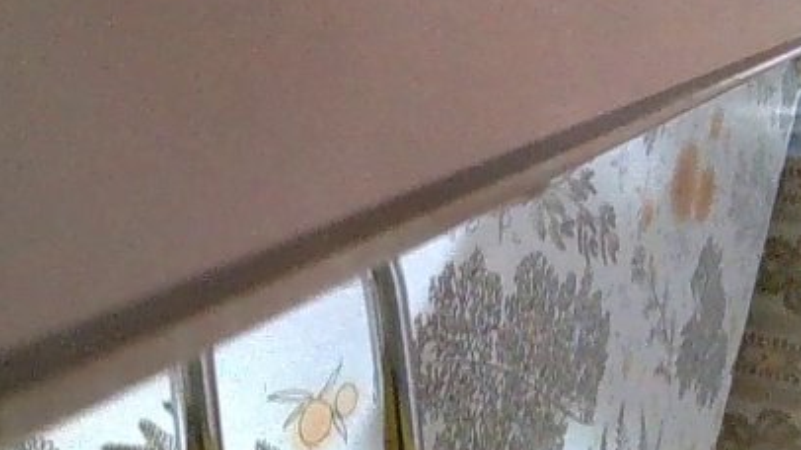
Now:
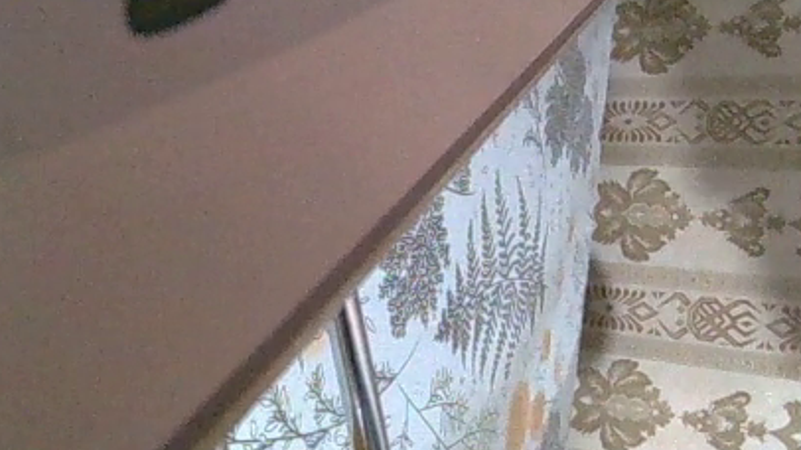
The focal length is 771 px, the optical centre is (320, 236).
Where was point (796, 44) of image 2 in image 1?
out of view
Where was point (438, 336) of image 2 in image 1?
out of view
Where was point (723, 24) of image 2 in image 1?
out of view
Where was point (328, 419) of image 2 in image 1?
out of view
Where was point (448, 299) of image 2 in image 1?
out of view
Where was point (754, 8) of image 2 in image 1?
out of view
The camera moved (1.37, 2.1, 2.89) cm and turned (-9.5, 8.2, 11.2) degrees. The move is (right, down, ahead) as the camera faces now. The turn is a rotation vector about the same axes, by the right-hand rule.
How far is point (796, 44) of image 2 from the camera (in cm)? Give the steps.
In image 1: out of view, so can't triangulate
Depth by eye ≈ 53.1 cm
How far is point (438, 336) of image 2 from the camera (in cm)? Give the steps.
In image 1: out of view, so can't triangulate
Depth by eye ≈ 29.4 cm
